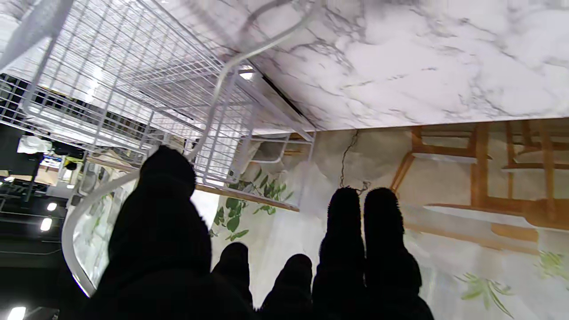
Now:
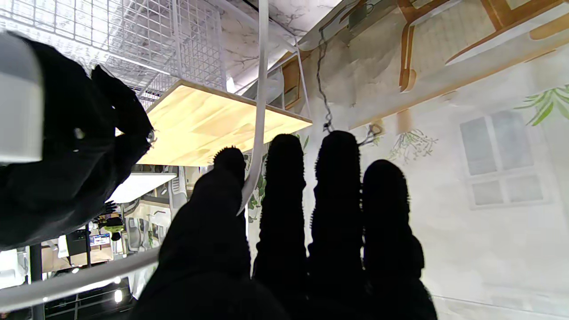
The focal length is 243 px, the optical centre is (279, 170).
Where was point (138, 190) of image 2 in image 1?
[113, 143]
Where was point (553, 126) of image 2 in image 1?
[474, 308]
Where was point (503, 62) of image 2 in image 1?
[464, 234]
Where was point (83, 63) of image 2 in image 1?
[117, 74]
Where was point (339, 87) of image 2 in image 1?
[336, 166]
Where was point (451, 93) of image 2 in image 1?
[418, 233]
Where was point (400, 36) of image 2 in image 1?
[401, 158]
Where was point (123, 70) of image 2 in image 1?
[151, 88]
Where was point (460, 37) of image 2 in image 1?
[444, 191]
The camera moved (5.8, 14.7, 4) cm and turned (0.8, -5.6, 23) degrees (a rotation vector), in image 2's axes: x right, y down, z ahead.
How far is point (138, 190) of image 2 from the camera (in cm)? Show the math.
Same point in image 1: (113, 143)
Lens distortion: small
Without the rotation = (113, 143) rotated by (-0.8, 5.6, -23) degrees = (148, 206)
Disparity in y = 206 - 190 = 16 px
Pixels from centre = 206 - 170 = 36 px
Depth = (focal length · move down - pixels from centre · move ahead) / disparity = (243 · 14.7 - 36 · 4) / 16 = (3572.1 - 144) / 16 = 3428.1 / 16 = 214.3 cm
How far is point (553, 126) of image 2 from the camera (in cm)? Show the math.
Same point in image 1: (474, 308)
Lens distortion: too large to triangulate
Depth ≈ 33.3 cm
